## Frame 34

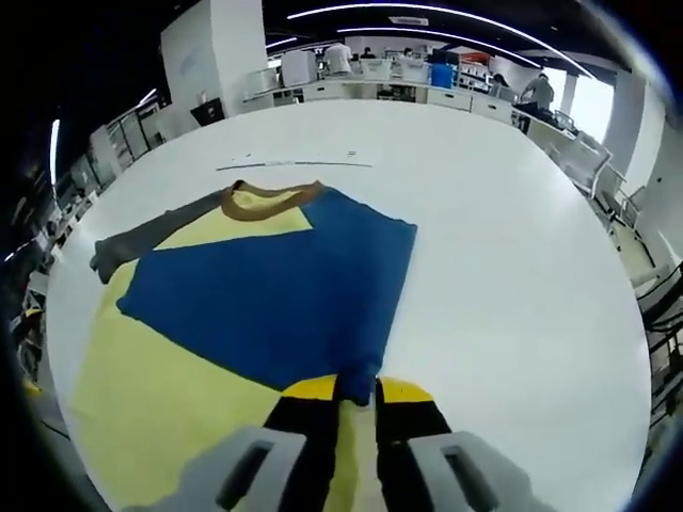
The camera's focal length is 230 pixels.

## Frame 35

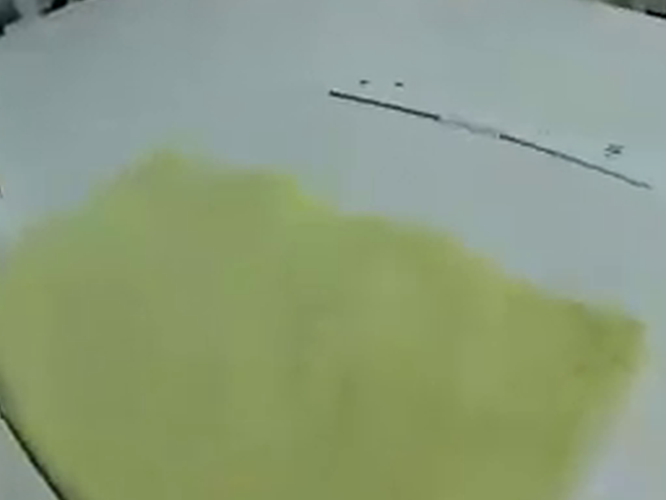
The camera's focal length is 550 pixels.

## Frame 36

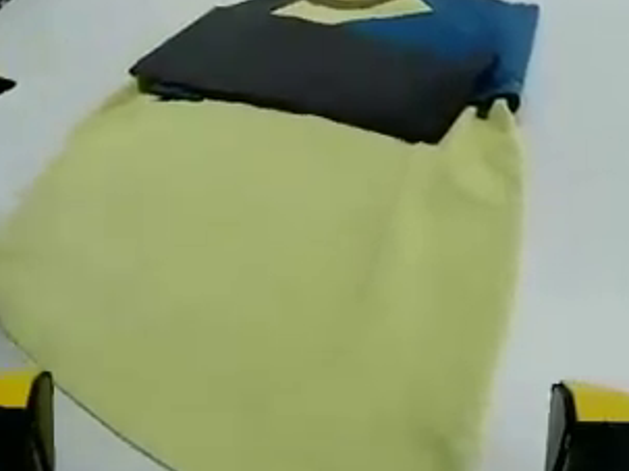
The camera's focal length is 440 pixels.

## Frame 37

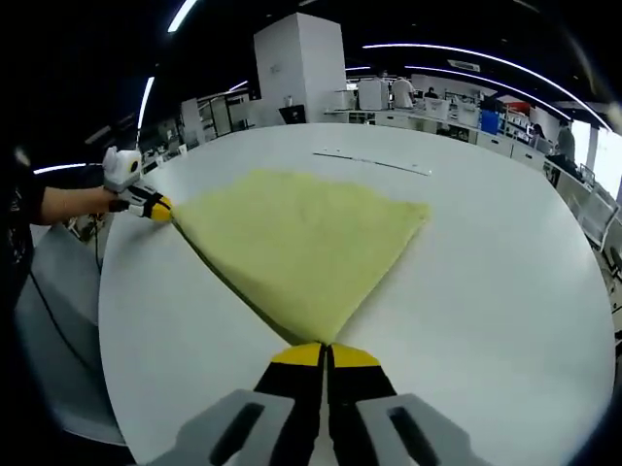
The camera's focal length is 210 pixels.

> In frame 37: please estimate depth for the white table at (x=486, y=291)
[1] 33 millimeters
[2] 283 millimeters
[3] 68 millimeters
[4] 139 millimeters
4
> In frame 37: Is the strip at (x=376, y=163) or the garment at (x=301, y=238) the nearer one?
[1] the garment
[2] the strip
1
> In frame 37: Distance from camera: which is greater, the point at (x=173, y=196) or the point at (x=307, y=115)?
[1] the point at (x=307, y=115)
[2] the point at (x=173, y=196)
1
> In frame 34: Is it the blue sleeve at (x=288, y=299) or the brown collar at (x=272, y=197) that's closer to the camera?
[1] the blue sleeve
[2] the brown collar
1
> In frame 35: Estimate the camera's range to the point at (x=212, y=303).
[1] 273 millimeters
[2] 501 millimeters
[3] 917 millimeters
1
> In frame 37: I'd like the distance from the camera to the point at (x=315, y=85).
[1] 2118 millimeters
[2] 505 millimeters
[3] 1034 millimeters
1
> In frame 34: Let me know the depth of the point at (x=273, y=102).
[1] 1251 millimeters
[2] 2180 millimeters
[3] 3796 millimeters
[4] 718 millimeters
2
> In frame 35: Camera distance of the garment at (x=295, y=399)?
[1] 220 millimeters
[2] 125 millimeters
1
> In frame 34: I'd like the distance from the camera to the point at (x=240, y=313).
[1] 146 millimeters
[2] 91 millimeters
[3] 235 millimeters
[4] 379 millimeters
1
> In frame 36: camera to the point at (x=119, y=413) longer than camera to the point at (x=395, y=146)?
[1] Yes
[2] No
2
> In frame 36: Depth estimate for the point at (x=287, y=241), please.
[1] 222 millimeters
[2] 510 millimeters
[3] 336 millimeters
1
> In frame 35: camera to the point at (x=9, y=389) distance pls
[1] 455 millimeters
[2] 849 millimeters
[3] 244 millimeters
3
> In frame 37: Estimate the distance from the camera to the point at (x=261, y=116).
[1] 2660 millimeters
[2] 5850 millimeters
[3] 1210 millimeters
1
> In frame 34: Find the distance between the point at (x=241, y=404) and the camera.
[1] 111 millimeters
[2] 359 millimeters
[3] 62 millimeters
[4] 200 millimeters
1
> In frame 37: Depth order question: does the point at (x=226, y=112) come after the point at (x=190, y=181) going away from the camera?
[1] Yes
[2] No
1
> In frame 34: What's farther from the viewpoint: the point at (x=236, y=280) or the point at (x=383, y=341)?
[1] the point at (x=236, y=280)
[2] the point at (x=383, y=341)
1
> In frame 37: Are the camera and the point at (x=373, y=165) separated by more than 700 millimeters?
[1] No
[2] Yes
1
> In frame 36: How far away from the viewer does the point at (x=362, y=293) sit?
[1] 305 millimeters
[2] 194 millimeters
2
